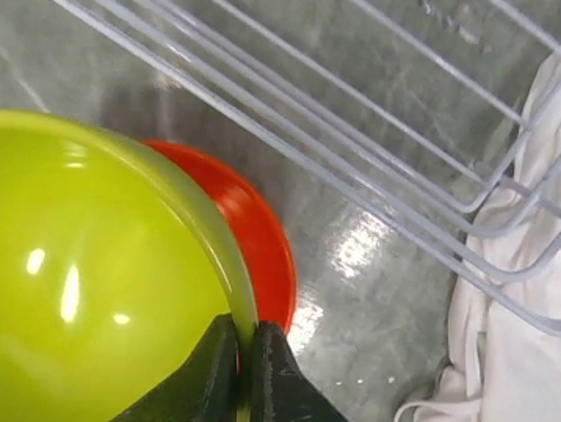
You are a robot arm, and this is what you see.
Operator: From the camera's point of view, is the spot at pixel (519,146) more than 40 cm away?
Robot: No
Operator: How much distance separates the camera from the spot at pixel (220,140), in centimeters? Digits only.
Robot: 27.5
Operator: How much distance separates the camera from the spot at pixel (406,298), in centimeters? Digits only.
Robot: 29.3
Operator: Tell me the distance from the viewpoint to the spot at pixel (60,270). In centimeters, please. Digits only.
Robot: 17.5
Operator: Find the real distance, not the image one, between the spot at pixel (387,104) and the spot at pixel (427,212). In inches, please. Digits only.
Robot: 2.1
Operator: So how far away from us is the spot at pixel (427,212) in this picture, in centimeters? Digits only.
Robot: 28.5
